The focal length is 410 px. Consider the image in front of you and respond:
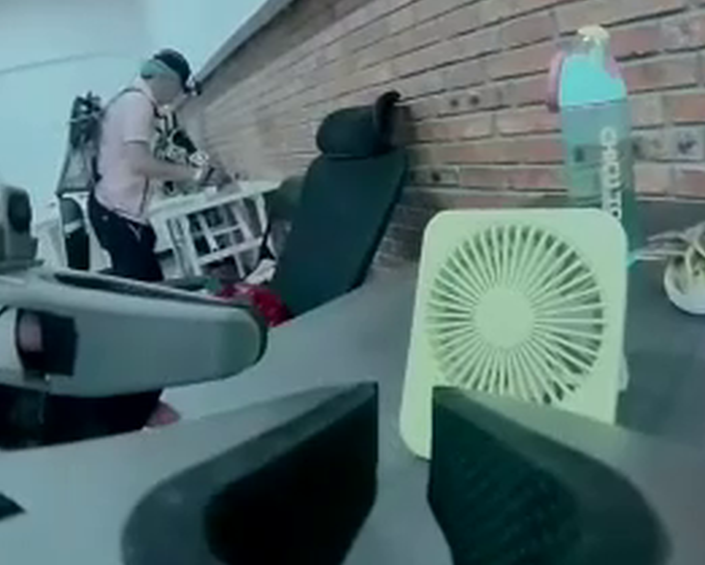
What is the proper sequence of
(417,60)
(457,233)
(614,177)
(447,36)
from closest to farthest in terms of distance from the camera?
(457,233) → (614,177) → (447,36) → (417,60)

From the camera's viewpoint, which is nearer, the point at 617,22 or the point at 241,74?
the point at 617,22

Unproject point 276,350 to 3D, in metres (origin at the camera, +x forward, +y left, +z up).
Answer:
(0.461, 0.083, -0.075)

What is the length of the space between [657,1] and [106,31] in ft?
14.869

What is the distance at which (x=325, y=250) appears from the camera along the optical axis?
1.060 m

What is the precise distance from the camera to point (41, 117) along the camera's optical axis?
3342 mm

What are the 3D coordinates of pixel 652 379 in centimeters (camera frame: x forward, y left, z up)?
(26.3, -21.9, -8.3)

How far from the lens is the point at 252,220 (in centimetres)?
194.5

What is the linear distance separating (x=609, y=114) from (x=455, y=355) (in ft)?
1.004

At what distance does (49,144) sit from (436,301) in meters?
4.575

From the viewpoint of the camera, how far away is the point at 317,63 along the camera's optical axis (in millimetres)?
1292

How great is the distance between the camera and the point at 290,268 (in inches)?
47.83

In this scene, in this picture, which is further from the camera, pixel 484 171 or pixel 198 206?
pixel 198 206

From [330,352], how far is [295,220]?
90.1cm

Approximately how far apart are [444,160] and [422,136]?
94mm

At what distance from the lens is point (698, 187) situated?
1.656 feet

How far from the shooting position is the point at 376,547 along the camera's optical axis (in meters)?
0.222

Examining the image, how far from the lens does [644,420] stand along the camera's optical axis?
236 mm

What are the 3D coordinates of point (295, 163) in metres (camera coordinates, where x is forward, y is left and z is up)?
(1.738, 0.257, 0.512)

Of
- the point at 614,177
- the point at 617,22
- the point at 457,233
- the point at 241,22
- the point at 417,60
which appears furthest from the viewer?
the point at 241,22

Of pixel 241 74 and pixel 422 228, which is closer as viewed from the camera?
pixel 422 228

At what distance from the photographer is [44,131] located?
3.390m

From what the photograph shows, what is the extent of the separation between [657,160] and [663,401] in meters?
0.503
